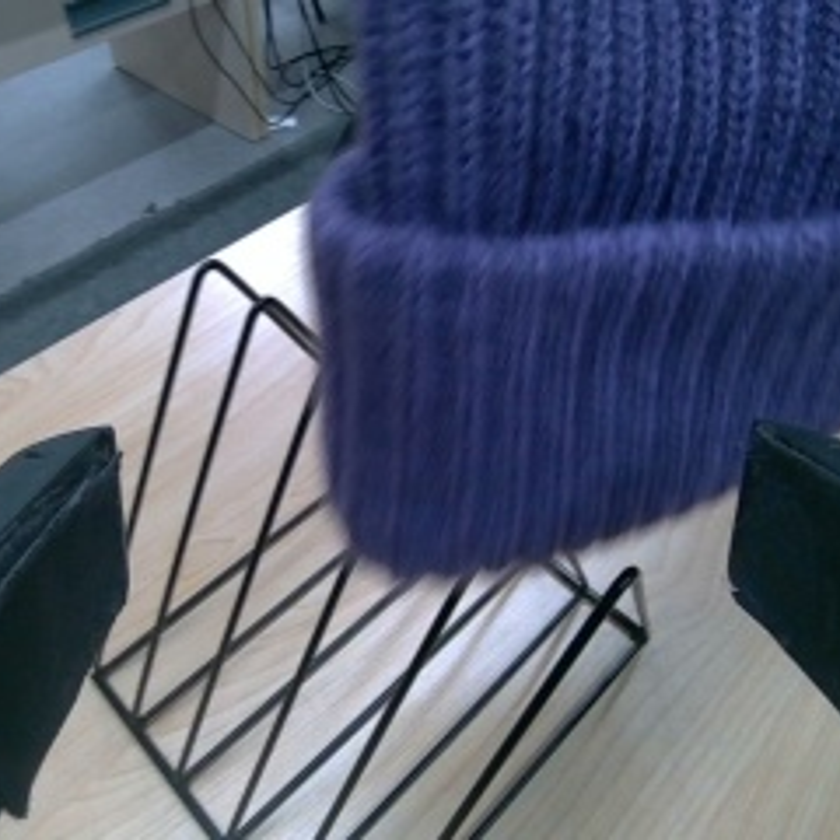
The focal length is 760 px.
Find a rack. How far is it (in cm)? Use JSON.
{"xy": [348, 701], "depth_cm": 32.6}
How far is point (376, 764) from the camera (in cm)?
30.9
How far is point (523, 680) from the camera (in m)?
0.331
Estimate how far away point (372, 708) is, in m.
0.322
